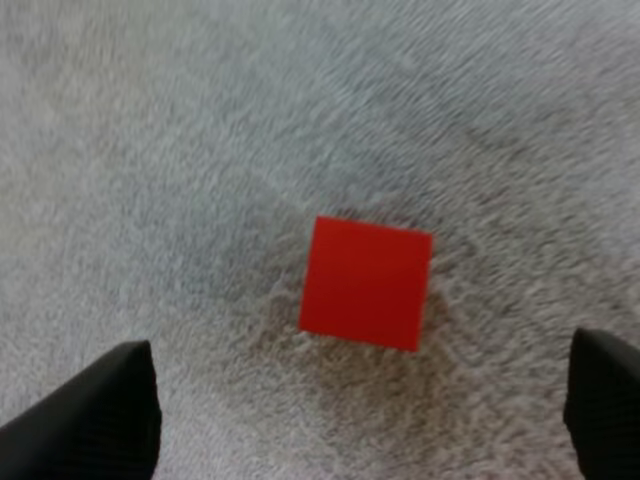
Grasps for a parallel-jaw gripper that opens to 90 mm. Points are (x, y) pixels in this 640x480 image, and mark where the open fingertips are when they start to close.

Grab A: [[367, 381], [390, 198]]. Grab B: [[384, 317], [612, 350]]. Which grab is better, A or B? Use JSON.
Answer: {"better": "A", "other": "finger_hits_object"}

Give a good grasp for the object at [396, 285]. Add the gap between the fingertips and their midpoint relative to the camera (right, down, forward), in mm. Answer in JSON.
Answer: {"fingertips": [[285, 272], [452, 300]], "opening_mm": 62, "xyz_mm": [15, 13, 222]}

